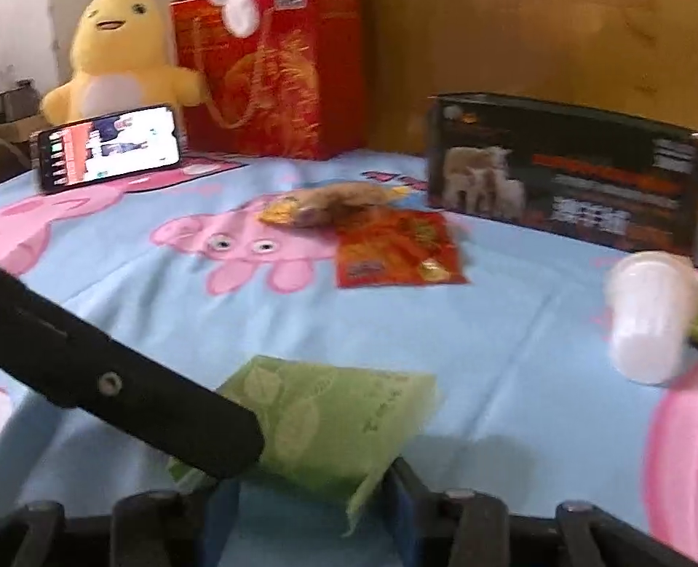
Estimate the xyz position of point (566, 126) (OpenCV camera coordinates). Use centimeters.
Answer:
(13.9, -10.2, 31.8)

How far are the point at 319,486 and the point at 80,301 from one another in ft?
0.700

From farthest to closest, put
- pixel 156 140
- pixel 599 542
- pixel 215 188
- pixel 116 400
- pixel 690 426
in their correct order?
pixel 156 140 > pixel 215 188 > pixel 690 426 > pixel 116 400 > pixel 599 542

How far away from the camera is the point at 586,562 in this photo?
0.216 feet

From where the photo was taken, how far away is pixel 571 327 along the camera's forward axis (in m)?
0.235

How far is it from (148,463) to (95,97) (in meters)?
0.492

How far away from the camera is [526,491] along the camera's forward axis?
0.152m

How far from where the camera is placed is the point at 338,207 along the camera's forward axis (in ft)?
1.123

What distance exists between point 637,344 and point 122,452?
195mm

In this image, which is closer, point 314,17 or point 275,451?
point 275,451

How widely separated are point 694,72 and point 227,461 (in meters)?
0.514

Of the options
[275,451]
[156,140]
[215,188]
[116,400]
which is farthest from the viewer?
[156,140]

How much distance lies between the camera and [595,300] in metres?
0.258

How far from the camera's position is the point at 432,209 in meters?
0.392

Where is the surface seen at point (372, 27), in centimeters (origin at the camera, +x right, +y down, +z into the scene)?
(3.1, -29.4, 57.5)

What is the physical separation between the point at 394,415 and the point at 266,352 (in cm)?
10.9

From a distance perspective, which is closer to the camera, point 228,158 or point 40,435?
point 40,435

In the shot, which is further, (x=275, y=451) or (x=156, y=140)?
(x=156, y=140)

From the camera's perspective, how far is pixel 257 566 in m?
0.132

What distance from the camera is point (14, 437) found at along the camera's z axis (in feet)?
0.579

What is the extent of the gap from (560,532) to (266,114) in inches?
21.56

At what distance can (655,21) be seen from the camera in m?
0.402

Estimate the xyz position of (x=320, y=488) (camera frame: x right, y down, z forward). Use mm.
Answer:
(-6, 46, 118)
